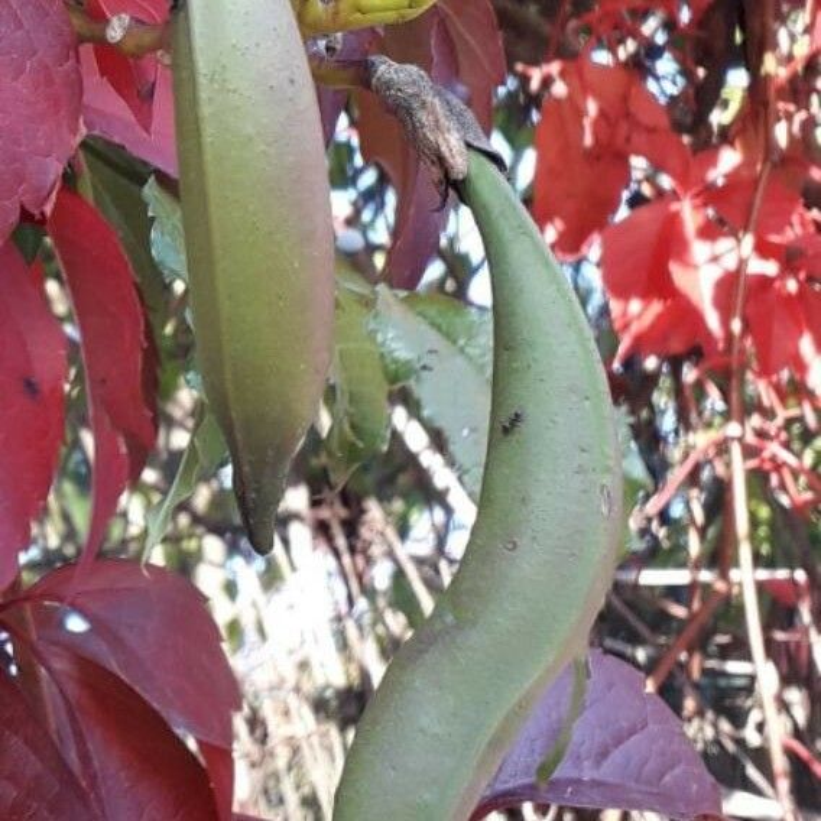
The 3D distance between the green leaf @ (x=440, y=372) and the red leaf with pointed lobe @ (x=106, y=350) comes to 7 cm.
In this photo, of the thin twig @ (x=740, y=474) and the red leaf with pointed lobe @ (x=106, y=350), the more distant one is the thin twig.
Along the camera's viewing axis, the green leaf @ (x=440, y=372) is 40 cm out.
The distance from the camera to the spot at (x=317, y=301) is 25 cm.
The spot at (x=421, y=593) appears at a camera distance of 82 cm.
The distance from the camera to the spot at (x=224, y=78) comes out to 25 cm.
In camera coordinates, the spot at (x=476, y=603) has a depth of 25 cm.
